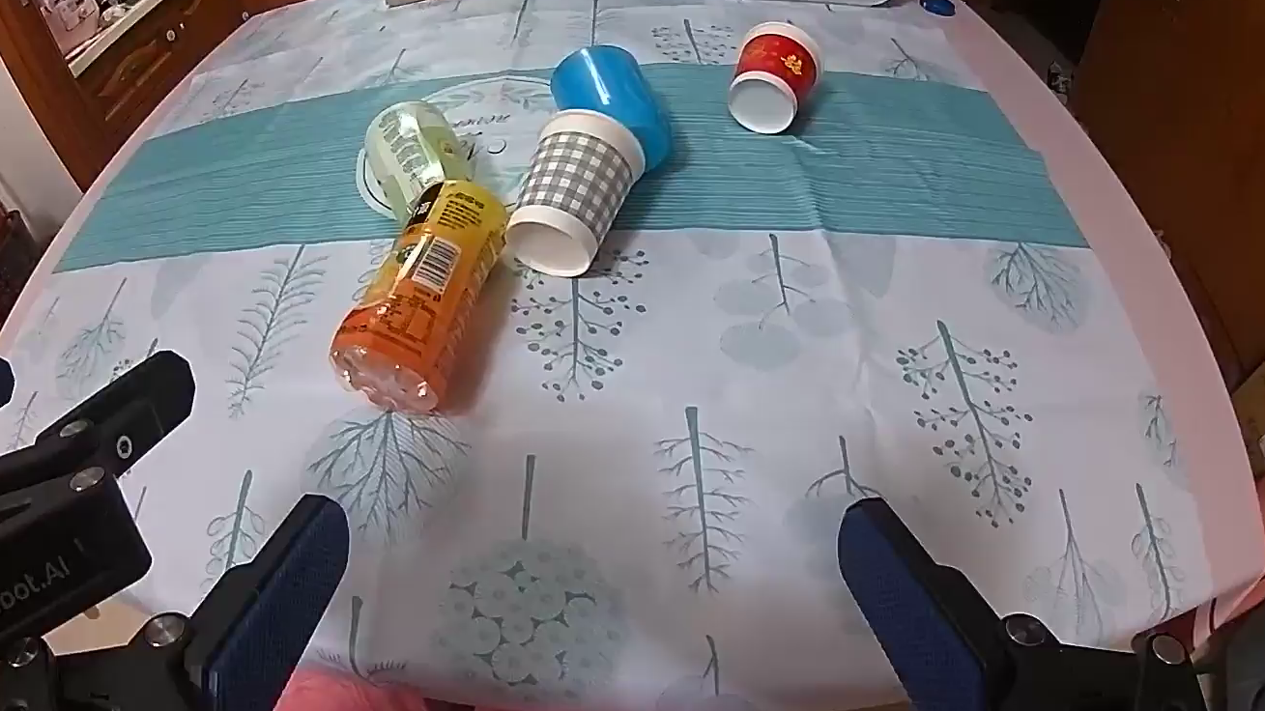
> Not the length, the width: how wide is the orange juice bottle? I need it in mm.
57
> Checking: how far is the red paper cup @ (780, 57) from my camera right now? I need it in mm.
421
> What's the distance to the orange juice bottle from the camera position? I need it in mm.
285
